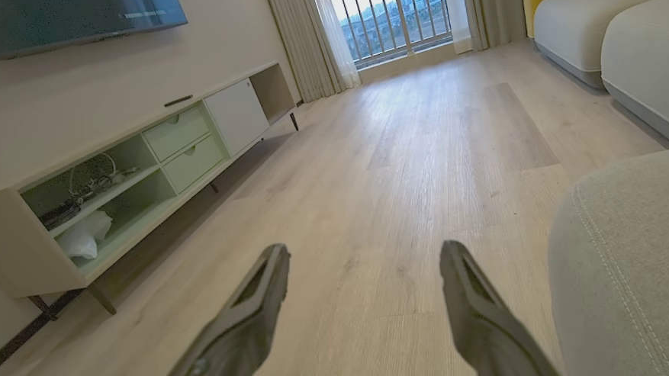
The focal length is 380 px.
> Could you figure out which of pixel 51,195 and pixel 200,37 is farther away?
[1] pixel 51,195 [2] pixel 200,37
[2]
> What's the length of the vector from pixel 137,283 to pixel 51,195?
[1] 0.43 meters [2] 0.22 meters
[1]
> is pixel 179,297 more distant from the lens than pixel 137,283
[1] Yes [2] No
[2]
> Give the 3D distance separating pixel 179,297 and pixel 311,342.
[1] 2.78 meters [2] 0.62 meters [3] 1.02 meters [4] 1.68 meters
[2]
> I'd like to know the distance between pixel 200,37 and pixel 106,145.
[1] 1.43 meters [2] 0.91 meters
[1]
